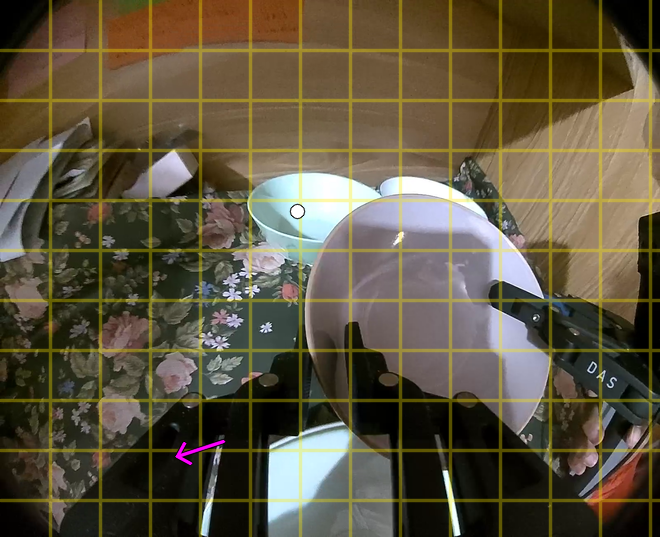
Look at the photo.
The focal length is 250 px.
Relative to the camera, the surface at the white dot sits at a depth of 12 inches.
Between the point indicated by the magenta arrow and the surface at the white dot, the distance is 11 inches.
